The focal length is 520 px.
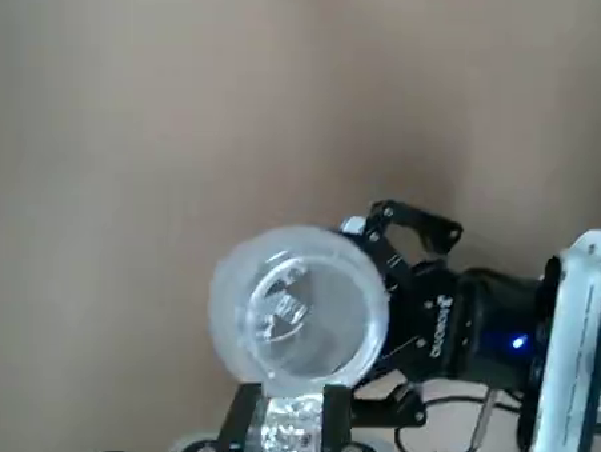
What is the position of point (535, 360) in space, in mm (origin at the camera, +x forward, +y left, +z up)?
(288, -135, -77)

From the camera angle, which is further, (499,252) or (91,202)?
(499,252)

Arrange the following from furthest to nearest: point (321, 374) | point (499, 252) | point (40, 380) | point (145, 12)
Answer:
point (499, 252) > point (145, 12) > point (40, 380) > point (321, 374)

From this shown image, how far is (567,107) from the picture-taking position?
0.493m

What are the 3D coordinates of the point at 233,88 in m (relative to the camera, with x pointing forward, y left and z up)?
(0.446, 0.056, 0.116)

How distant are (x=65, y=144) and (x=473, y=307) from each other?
33.5cm

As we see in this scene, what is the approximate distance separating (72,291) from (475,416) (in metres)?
0.361

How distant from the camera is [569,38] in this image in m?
0.496

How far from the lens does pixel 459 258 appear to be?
46.8cm

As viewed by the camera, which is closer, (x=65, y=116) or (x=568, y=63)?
(x=65, y=116)

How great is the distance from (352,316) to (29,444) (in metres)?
0.330

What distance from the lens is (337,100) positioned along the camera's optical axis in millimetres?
459

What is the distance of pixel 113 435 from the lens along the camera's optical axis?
0.416 m

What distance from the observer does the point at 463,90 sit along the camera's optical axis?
18.81 inches

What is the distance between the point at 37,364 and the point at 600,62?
1.902 ft

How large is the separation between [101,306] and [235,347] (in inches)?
9.96

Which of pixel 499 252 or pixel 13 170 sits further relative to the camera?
pixel 499 252

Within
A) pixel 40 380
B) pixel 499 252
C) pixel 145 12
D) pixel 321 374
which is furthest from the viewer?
pixel 499 252

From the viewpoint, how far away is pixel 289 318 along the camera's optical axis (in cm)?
21.0

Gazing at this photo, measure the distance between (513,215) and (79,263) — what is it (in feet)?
1.264

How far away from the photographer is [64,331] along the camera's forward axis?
0.415 m

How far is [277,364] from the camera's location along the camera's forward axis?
20.2 centimetres

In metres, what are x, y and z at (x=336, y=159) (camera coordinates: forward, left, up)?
(0.457, -0.032, 0.058)
